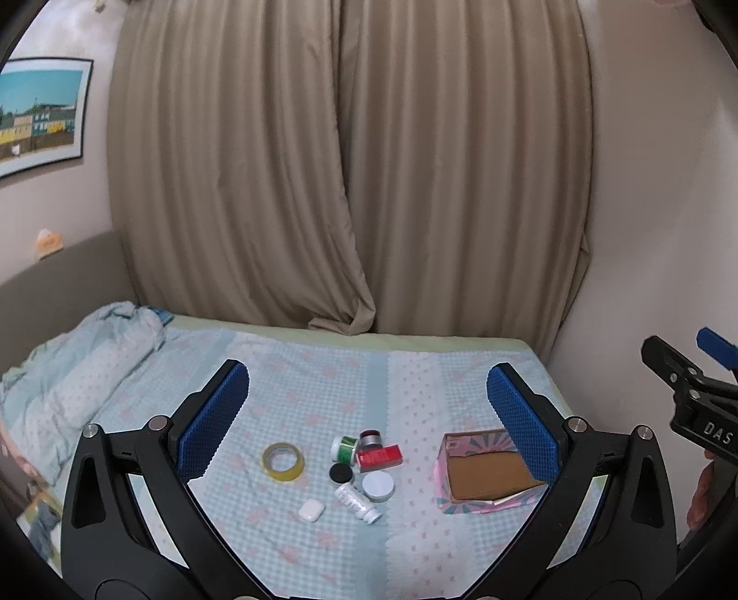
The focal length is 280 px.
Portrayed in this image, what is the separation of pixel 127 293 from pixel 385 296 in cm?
143.8

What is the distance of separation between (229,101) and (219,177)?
1.024 feet

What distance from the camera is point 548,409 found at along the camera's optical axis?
7.4cm

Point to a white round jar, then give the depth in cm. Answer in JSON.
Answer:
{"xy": [378, 486], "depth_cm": 53.3}

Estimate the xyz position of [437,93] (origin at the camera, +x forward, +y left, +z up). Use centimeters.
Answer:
(73.3, -23.1, 62.5)

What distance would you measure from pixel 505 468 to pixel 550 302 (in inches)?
29.32

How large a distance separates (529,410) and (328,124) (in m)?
0.918

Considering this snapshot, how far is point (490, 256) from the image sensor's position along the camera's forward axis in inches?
38.73

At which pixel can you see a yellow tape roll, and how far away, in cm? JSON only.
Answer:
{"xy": [282, 462], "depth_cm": 60.6}

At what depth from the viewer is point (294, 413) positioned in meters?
0.769

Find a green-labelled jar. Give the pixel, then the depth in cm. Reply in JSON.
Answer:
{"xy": [345, 449], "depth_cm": 60.3}

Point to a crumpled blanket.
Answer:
[79, 374]

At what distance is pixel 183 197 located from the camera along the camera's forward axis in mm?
994

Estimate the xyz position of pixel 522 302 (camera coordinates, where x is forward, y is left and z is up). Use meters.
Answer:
(1.042, -0.651, -0.061)

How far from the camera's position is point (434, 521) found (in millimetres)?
448

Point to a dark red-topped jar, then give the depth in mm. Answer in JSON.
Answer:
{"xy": [370, 439], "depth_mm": 653}

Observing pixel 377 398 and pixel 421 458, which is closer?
pixel 421 458

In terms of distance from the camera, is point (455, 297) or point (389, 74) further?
point (455, 297)

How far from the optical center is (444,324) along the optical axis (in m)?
1.109

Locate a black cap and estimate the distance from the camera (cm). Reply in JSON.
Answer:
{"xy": [342, 472], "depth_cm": 56.1}

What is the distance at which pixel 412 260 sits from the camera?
1.043 m

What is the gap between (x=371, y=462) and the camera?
588 millimetres

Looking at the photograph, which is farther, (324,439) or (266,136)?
(266,136)
